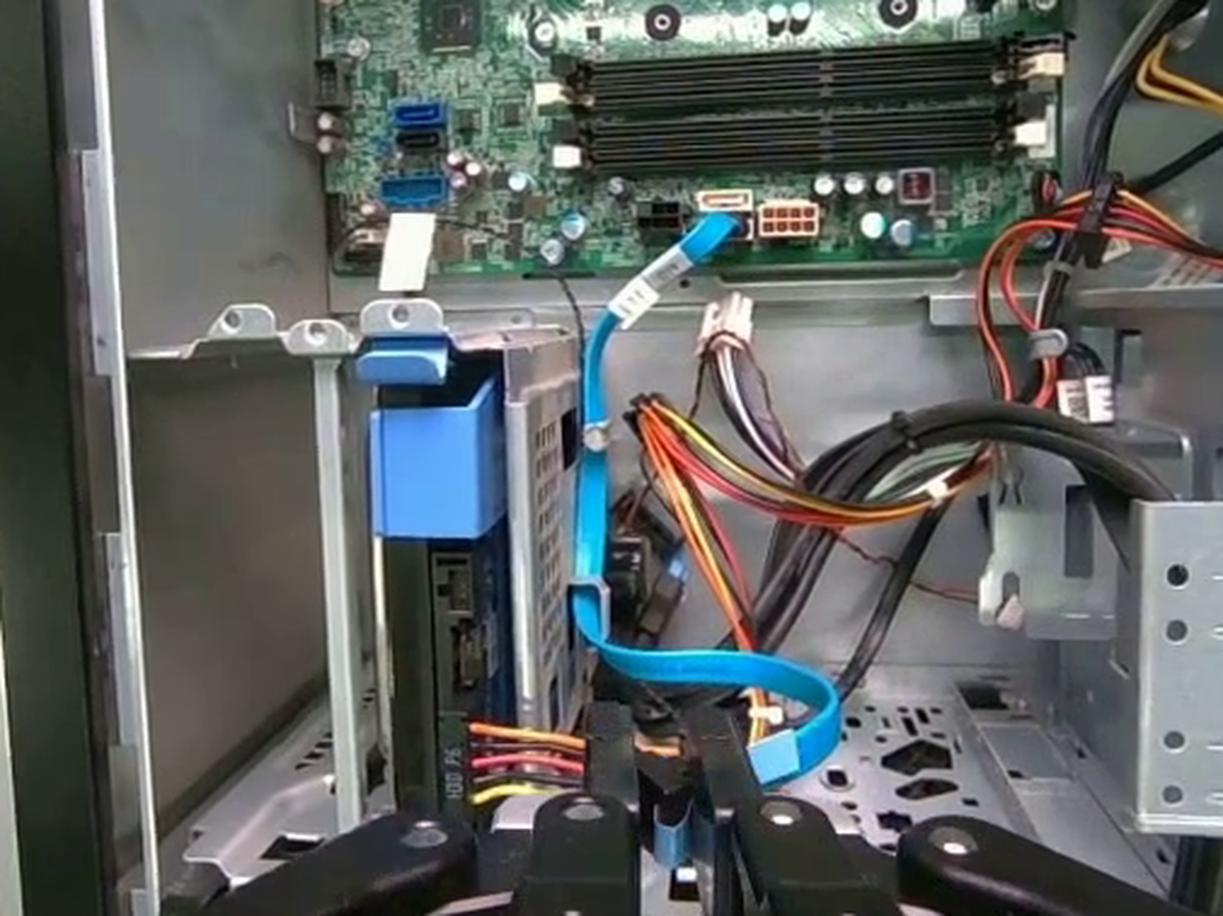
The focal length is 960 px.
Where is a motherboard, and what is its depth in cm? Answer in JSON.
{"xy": [621, 10], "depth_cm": 31.7}
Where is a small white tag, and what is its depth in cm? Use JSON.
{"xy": [410, 233], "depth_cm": 27.6}
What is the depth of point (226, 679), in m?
0.263
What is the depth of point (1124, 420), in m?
0.257
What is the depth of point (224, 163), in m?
0.278
